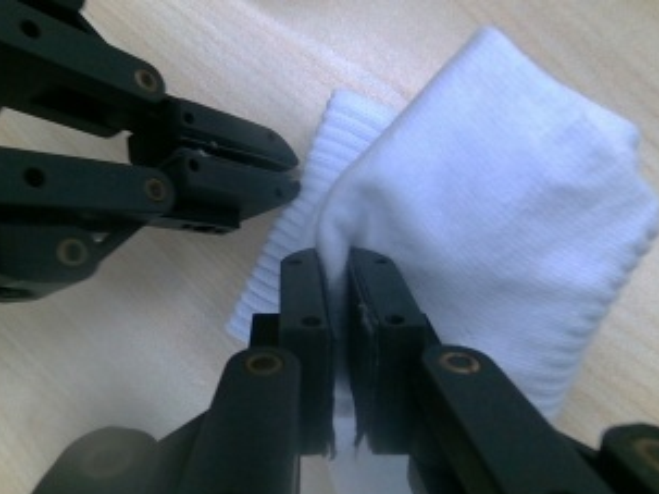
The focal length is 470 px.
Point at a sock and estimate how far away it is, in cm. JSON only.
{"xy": [507, 205], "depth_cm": 8.8}
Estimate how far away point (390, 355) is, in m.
0.07
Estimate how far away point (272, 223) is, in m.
0.14
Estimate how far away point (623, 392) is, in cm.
12.5
